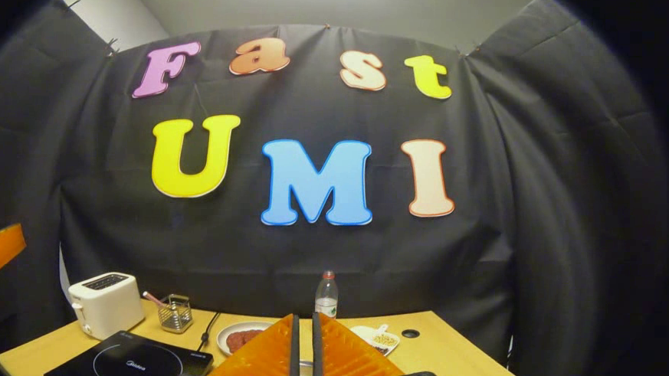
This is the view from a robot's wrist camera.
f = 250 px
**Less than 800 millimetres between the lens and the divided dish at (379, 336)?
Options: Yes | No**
Yes

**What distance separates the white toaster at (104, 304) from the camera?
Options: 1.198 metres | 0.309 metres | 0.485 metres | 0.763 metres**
0.309 metres

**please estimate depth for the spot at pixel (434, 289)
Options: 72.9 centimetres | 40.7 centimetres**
72.9 centimetres

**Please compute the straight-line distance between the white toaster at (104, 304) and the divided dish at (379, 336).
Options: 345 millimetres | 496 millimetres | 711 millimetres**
711 millimetres

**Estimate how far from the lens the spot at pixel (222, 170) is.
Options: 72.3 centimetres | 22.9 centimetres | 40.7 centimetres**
72.3 centimetres

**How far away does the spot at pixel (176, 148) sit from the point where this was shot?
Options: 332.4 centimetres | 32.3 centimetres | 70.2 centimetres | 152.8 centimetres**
70.2 centimetres

